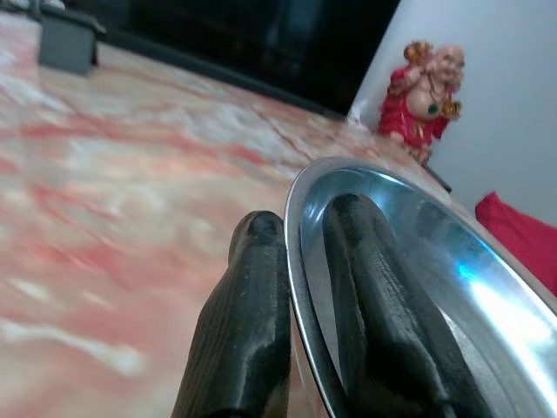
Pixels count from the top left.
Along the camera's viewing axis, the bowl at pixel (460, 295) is 0.188 m out.
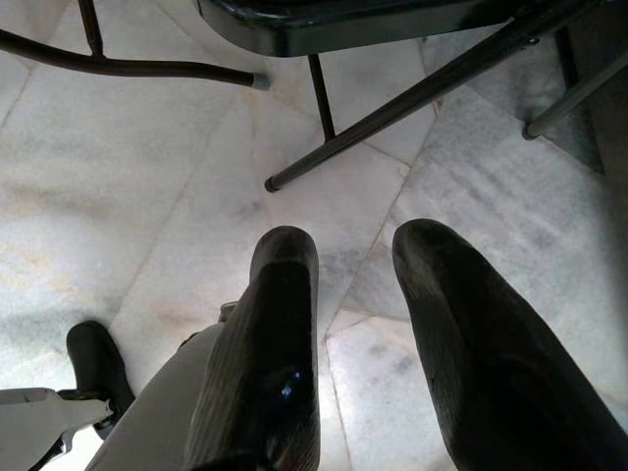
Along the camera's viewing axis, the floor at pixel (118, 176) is 0.650 m out.
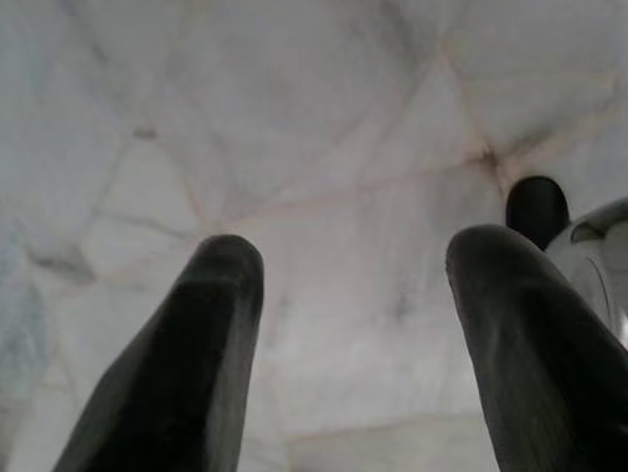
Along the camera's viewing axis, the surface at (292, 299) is 0.718 m out.
